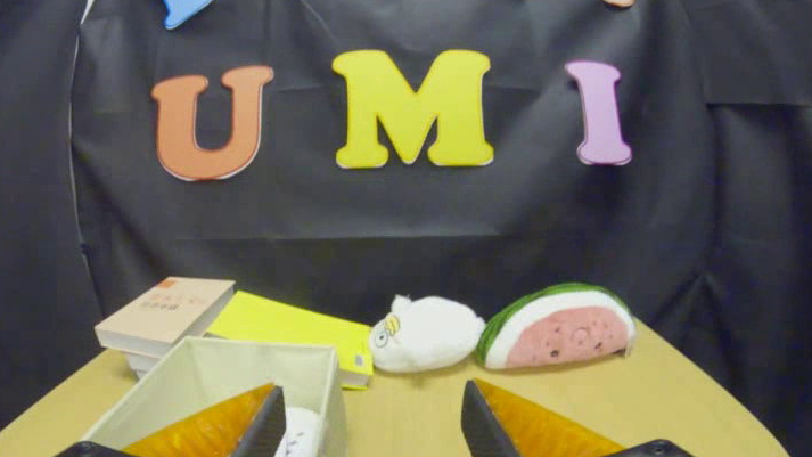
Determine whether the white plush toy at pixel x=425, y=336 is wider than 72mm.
yes
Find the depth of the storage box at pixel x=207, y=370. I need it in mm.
389mm
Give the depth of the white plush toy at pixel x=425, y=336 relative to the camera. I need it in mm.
533mm
